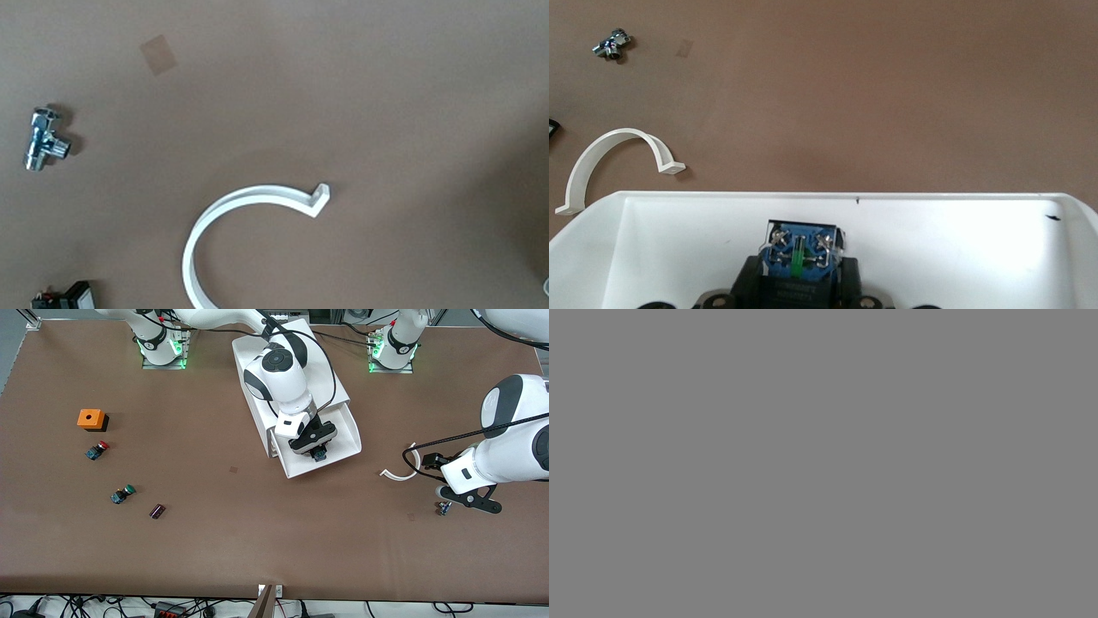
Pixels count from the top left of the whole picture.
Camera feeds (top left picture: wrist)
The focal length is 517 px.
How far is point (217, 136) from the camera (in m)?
0.471
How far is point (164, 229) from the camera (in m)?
0.503
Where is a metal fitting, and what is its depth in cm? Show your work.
Location: (45, 137)
Edge pixels: (31, 138), (69, 144)
Span in the image = sqrt((69 - 31)^2 + (144 - 138)^2) = 38 px
Real span ≈ 3.4 cm
Depth = focal length * real span / span in the image = 517 * 3.4 / 38 = 46.3 cm
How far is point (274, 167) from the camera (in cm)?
47.8
